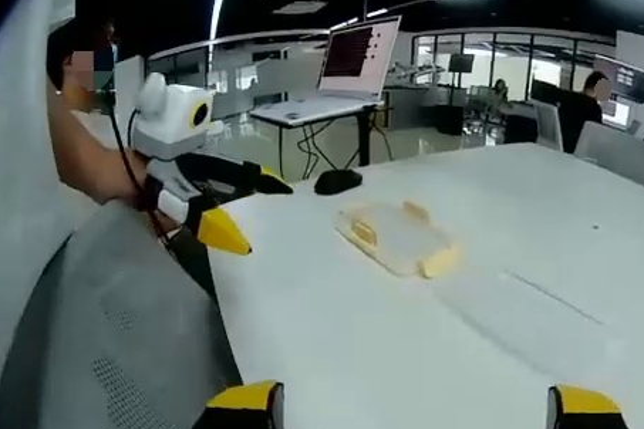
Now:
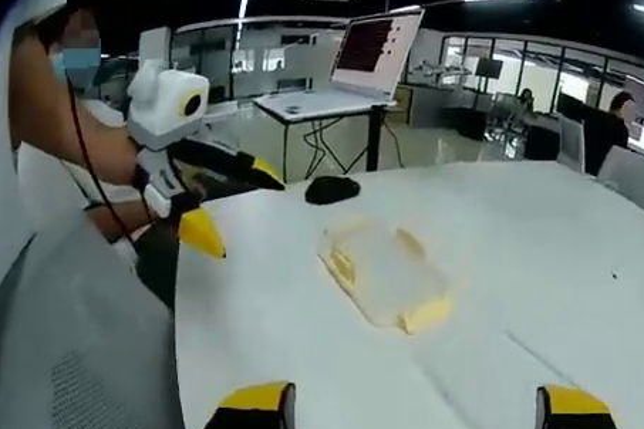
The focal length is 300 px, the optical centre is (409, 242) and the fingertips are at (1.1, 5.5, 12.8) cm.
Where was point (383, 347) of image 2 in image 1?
[406, 292]
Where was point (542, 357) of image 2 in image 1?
[544, 289]
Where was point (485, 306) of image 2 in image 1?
[488, 254]
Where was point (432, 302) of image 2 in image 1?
[443, 253]
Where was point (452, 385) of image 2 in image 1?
[469, 310]
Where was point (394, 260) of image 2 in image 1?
[405, 227]
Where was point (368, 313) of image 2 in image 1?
[391, 267]
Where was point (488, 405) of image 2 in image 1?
[504, 324]
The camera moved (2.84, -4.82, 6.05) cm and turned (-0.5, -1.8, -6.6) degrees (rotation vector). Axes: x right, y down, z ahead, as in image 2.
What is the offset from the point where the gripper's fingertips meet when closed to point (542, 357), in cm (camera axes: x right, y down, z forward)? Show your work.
In image 1: (544, 289)
Lens distortion: too large to triangulate
Depth ~ 27.7 cm
Right of the camera ~ 13.9 cm
Down from the camera ~ 12.1 cm
From the fingertips = (right, down, depth) - fingertips = (13.9, 12.1, 27.7) - (1.1, 5.5, 12.8) = (12.8, 6.6, 14.9) cm
Would the fingertips close on that exact spot? no
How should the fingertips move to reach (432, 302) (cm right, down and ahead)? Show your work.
In image 1: (443, 253)
Lens distortion: small
Corrected for the turn = (443, 253) rotated by (0.5, 1.8, 6.6) degrees = (451, 255)
Shift in y = 255 - 302 = -47 px
Pixels from centre = 255 - 242 = 13 px
Depth = (focal length * move down - pixels from centre * move ahead) / shift = (300 * (-4.82) - 13 * 6.05) / (-47) = (-1446 - 78.65) / (-47) = -1524.65 / (-47) = 32.4 cm
Right of the camera ~ 2.5 cm
Down from the camera ~ 6.7 cm
From the fingertips = (right, down, depth) - fingertips = (2.5, 6.7, 32.4) - (1.1, 5.5, 12.8) = (1.4, 1.2, 19.6) cm
Would the fingertips close on that exact spot? no
